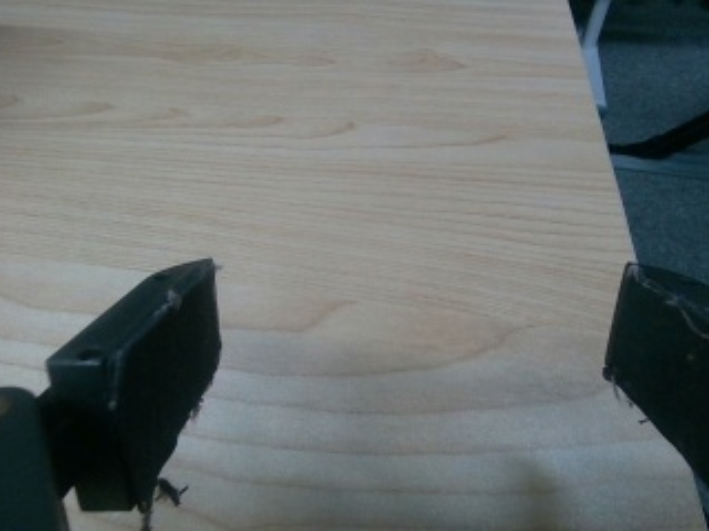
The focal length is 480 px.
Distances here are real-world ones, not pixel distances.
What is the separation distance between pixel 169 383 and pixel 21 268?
12.1cm

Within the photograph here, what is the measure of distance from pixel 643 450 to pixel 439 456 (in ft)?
0.168

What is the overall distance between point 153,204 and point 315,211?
0.061 meters

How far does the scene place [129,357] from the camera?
6.5 centimetres

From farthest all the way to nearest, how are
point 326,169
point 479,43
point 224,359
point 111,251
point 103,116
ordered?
point 479,43, point 103,116, point 326,169, point 111,251, point 224,359

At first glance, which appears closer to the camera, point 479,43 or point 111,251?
point 111,251

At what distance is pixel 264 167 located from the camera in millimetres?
196

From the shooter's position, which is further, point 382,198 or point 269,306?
point 382,198

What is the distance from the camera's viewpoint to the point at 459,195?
0.596 ft

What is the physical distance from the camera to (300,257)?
6.41 inches

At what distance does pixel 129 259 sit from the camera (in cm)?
16.4

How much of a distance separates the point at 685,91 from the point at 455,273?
1731 millimetres

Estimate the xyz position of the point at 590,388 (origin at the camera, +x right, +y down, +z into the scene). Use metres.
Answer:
(0.064, 0.033, 0.129)

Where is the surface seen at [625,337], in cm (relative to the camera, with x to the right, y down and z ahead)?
(5.1, 1.3, 8.8)

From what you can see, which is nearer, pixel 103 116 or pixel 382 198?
pixel 382 198

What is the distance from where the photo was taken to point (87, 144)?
0.209 m

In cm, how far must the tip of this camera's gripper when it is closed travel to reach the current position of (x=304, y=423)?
4.4

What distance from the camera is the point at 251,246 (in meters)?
0.166

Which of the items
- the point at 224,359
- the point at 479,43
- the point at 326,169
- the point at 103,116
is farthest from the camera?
the point at 479,43

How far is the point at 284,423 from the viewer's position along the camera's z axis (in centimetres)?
12.5

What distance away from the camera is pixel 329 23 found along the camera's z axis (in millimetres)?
287

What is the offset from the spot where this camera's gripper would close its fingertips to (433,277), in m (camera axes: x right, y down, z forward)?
(0.014, -0.002, 0.043)

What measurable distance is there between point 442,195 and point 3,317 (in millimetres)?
151

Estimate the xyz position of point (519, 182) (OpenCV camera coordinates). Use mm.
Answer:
(64, -32, 186)

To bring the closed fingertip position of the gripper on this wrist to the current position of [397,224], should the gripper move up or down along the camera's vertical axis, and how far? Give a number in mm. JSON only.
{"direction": "up", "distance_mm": 21}

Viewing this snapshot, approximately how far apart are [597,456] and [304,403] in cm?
7.5

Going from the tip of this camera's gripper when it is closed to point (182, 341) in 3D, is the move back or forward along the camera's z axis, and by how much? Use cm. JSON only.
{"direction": "back", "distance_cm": 3.2}
